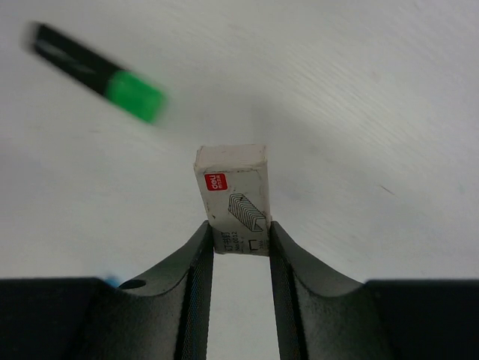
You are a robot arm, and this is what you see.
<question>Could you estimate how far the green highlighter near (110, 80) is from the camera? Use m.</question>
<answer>0.193 m</answer>
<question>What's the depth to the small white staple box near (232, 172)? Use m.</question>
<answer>0.114 m</answer>
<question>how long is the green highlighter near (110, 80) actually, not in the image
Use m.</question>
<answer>0.097 m</answer>
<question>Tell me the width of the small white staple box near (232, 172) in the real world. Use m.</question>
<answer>0.027 m</answer>
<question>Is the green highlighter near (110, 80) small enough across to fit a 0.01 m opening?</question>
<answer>nope</answer>
